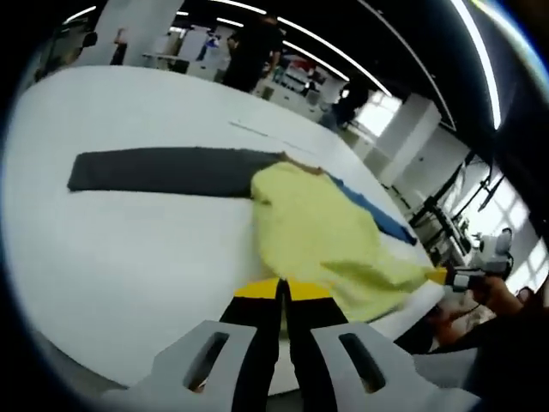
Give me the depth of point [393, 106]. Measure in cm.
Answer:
approximately 404.3cm
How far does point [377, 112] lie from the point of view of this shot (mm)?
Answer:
approximately 4554mm
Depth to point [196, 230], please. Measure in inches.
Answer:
approximately 7.9in
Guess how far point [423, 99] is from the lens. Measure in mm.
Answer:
approximately 3023mm
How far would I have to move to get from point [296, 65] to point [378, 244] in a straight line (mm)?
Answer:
approximately 6046mm
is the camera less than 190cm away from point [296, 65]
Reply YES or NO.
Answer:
NO
